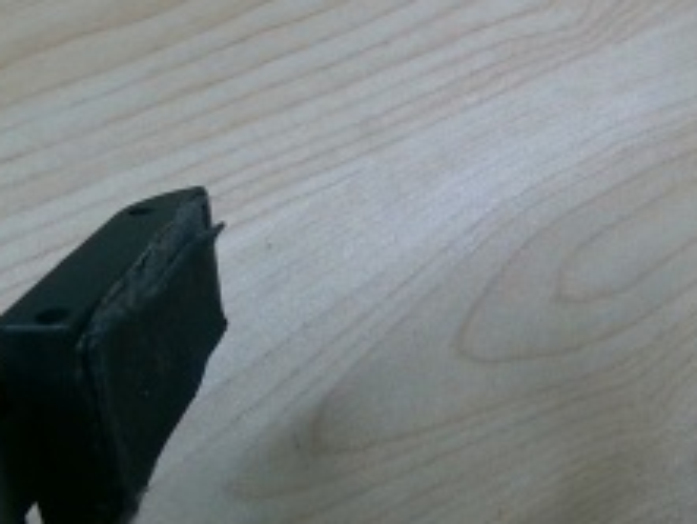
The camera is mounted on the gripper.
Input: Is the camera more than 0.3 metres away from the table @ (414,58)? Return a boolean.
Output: False
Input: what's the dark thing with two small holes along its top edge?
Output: probably a gripper finger
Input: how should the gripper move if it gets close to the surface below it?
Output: slowly, without scraping it
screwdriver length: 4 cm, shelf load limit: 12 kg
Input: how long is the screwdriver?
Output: the screwdriver is 4 cm long.
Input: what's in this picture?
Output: a black gripper finger with a rough-edged dark pad sticks in from the left over a pale wood-grain surface, with nothing else on it.
